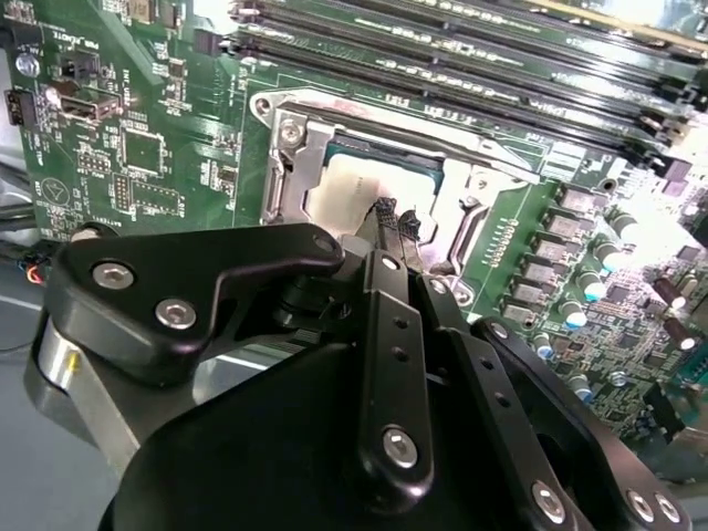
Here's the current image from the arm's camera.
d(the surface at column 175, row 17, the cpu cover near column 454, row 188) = 110 millimetres.
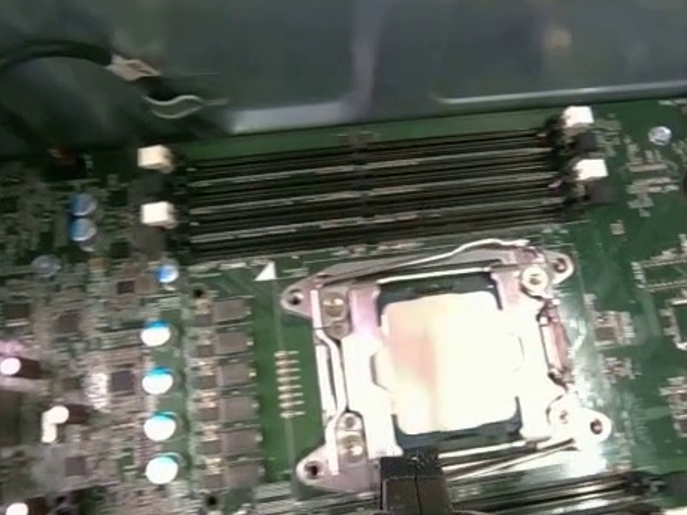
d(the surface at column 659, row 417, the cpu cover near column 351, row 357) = 107 millimetres.
